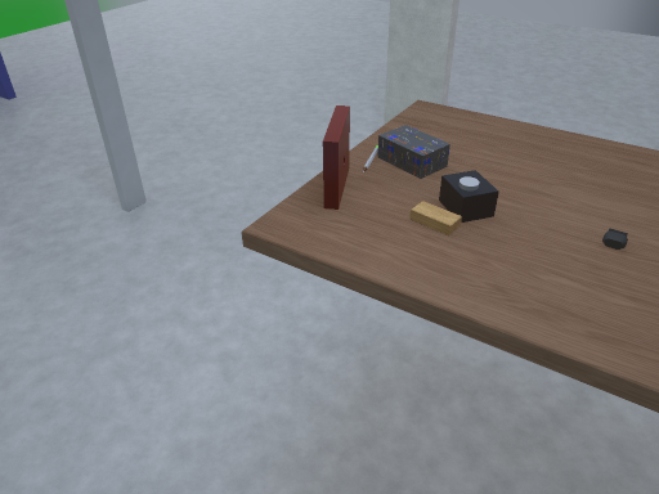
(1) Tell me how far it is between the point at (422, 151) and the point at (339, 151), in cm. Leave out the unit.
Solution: 17
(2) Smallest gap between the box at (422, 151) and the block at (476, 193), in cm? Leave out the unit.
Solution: 7
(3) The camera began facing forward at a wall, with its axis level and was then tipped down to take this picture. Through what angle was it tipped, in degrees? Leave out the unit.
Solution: 36
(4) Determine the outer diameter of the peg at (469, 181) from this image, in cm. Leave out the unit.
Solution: 3
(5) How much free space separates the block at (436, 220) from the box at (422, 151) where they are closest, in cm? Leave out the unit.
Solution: 9
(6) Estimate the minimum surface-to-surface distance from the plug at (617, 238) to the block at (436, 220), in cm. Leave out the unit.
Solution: 18
